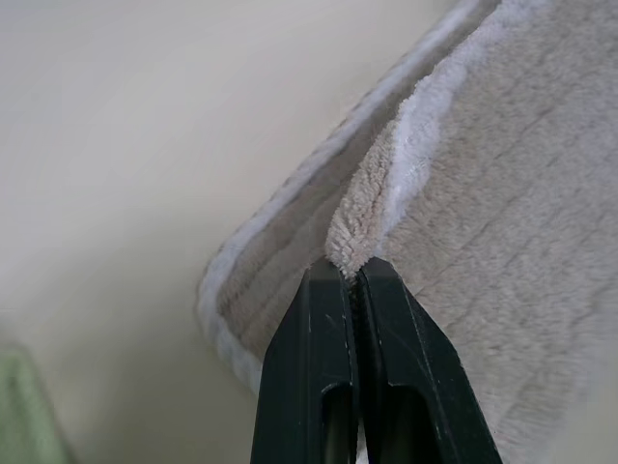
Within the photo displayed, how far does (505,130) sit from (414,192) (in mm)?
34

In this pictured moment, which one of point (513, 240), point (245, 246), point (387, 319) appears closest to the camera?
point (387, 319)

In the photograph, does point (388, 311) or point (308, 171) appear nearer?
point (388, 311)

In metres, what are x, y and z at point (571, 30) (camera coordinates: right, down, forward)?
(0.082, -0.064, 0.118)

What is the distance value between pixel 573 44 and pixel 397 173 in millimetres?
75

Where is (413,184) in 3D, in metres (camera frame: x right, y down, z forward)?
(0.028, -0.013, 0.104)

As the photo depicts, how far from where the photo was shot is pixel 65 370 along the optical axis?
142 mm

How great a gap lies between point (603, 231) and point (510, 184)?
0.03 meters

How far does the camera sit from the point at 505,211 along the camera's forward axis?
103 millimetres

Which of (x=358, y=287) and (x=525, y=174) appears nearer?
(x=358, y=287)

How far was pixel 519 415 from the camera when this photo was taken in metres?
0.09

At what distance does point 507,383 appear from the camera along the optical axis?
93 millimetres

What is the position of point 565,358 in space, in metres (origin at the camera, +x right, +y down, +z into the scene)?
(0.064, 0.031, 0.094)

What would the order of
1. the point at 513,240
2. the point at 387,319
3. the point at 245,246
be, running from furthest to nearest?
the point at 245,246 > the point at 513,240 > the point at 387,319

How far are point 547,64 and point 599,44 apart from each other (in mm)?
18

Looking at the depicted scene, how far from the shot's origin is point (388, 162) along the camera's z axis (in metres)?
0.09

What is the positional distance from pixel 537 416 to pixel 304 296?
6.8cm

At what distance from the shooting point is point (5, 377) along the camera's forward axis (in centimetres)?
12.8

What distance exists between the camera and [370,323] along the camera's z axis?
0.07 metres

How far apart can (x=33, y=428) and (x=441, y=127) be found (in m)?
0.16

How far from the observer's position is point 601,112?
0.11 meters

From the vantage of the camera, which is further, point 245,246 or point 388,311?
point 245,246

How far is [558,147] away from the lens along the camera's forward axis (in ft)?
0.35
